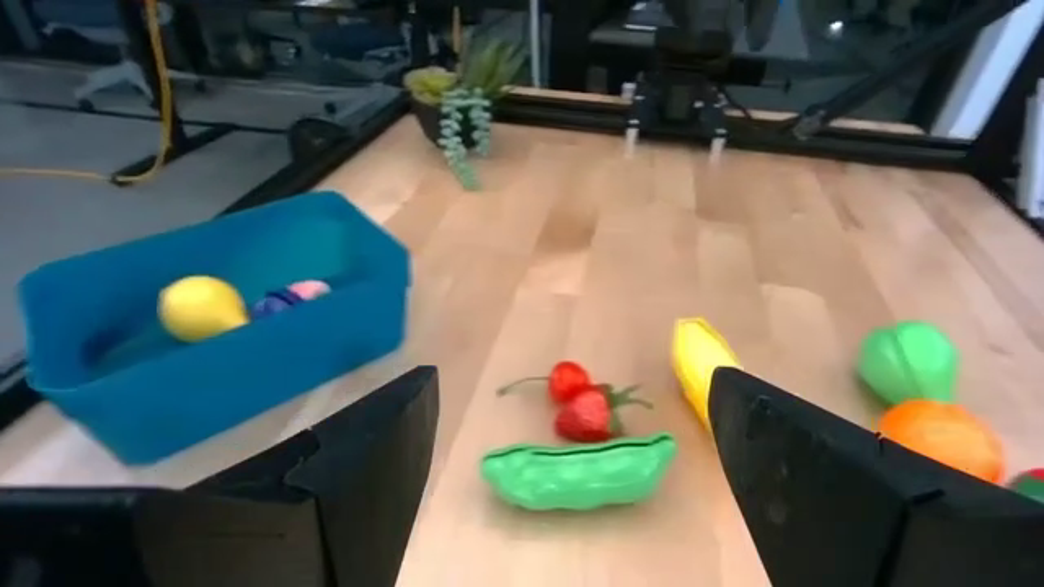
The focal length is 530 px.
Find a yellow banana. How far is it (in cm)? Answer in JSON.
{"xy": [702, 351], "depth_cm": 30.4}
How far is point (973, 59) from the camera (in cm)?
278.1
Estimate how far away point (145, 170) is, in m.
2.418
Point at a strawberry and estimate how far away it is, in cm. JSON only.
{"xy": [584, 421], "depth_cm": 27.6}
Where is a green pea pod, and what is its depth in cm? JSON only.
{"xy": [589, 475], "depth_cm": 24.3}
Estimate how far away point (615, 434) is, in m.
0.285
